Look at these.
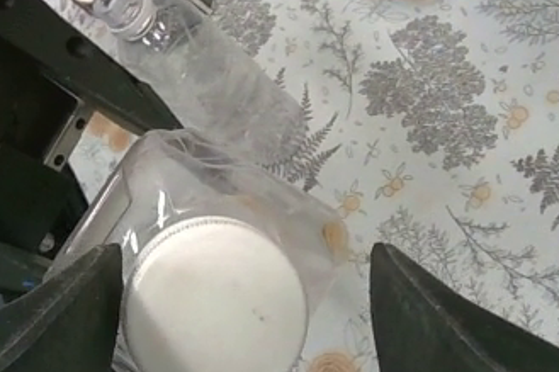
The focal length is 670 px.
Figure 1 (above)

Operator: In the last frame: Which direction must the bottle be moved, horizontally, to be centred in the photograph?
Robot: Right
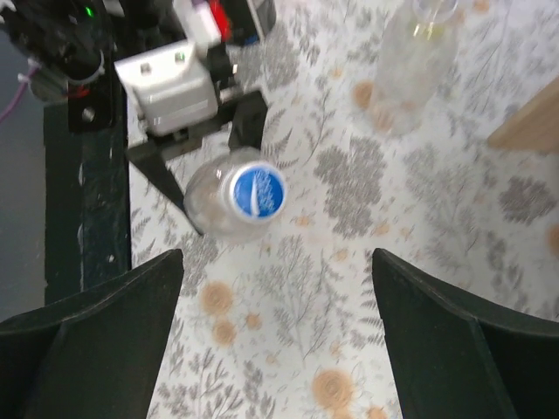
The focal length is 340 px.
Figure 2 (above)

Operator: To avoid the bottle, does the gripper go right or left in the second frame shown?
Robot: Left
